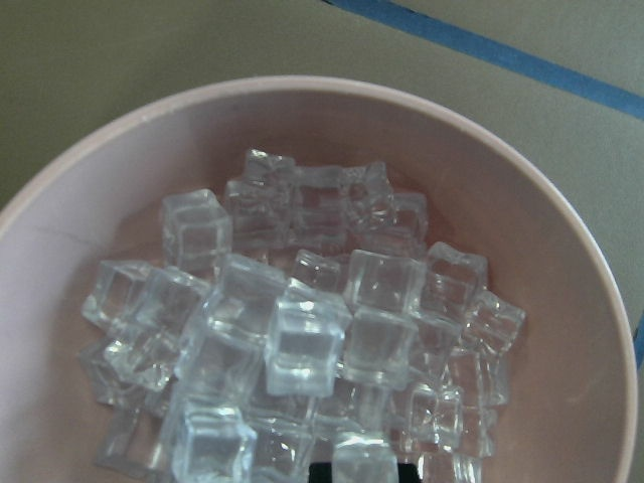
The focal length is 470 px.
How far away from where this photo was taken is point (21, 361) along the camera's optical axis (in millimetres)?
151

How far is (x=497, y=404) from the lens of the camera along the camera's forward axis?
187 mm

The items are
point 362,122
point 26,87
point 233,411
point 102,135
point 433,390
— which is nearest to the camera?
point 102,135

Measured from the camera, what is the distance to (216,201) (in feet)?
0.57

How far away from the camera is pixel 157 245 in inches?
6.96

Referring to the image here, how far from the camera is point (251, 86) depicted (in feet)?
0.38

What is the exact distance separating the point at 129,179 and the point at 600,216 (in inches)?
8.65

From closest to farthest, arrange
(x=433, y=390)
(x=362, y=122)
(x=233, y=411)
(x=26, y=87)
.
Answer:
1. (x=362, y=122)
2. (x=233, y=411)
3. (x=433, y=390)
4. (x=26, y=87)

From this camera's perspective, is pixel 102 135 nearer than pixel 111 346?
Yes

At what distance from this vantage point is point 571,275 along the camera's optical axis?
0.14 metres

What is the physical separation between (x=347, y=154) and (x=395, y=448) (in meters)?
0.12

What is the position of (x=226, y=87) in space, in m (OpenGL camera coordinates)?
(-0.024, 0.038, -0.116)

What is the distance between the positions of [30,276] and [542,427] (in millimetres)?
182

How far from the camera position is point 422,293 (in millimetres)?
181

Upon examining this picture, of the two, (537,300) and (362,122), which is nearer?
(362,122)

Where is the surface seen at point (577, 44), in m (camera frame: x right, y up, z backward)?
(0.122, 0.094, -0.223)

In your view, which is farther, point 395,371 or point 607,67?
point 607,67

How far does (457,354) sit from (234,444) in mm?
90

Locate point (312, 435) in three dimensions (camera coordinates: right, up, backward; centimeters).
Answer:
(-0.4, -7.2, -17.0)

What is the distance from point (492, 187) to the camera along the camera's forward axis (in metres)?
0.14

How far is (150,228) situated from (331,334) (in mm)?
82

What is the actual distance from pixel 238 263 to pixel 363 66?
4.45 inches

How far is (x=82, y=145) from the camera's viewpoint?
115 millimetres
